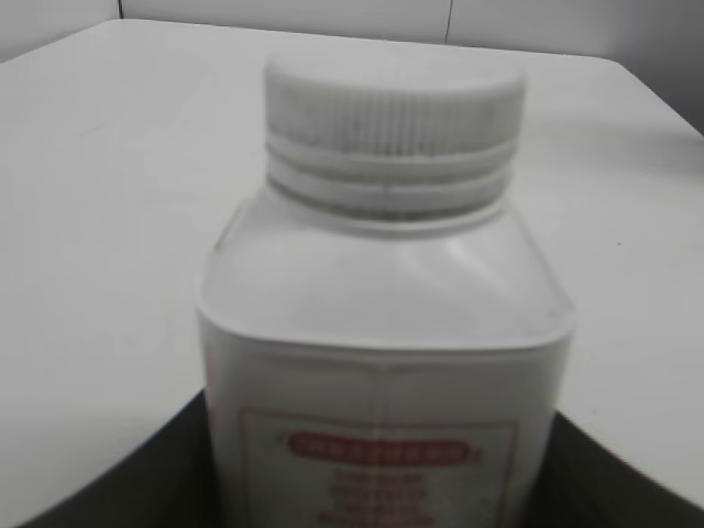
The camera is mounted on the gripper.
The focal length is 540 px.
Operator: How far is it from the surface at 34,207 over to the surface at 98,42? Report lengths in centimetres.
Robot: 34.0
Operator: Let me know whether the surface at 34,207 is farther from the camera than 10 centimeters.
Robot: yes
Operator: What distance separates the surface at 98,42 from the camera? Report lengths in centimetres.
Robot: 54.7
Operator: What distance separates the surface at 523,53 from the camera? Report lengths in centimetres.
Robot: 61.2
